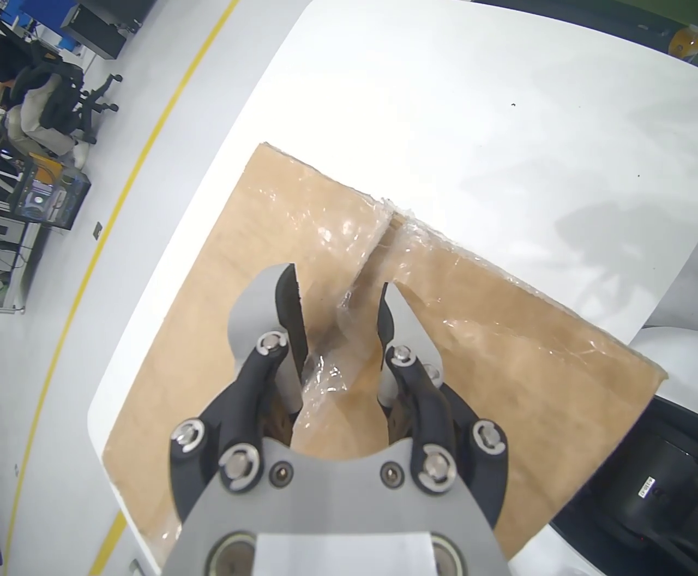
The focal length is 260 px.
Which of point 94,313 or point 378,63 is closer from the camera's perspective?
point 378,63

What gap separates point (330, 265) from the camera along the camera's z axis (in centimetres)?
14.0

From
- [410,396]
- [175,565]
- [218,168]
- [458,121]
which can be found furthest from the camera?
[218,168]

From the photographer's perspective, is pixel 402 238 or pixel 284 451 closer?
pixel 284 451

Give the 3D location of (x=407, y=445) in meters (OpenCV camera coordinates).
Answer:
(0.017, 0.039, 0.065)

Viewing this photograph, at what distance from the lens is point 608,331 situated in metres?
0.212

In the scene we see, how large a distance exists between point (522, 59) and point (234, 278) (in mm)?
377

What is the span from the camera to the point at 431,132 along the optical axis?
0.978 ft

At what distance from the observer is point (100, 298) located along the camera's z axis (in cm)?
169.3

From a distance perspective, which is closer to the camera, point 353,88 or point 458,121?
point 458,121

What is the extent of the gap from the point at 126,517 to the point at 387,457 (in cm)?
69.3

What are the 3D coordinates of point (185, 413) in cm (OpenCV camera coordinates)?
(-10.5, 8.3, 17.1)

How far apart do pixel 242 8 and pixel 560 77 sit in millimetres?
2172

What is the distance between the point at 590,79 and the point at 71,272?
2910 millimetres

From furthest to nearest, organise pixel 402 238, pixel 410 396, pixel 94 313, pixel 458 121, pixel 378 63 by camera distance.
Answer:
pixel 94 313
pixel 378 63
pixel 458 121
pixel 402 238
pixel 410 396

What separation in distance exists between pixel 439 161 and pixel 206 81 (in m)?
1.931

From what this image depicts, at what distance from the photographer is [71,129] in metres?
1.952

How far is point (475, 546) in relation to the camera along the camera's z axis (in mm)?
48

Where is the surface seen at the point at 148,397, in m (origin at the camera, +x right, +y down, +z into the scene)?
(-0.147, 0.083, 0.192)

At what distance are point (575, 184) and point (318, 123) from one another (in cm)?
31.7

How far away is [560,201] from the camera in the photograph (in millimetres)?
239

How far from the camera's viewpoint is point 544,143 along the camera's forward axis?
248 millimetres

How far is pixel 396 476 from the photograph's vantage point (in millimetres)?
60
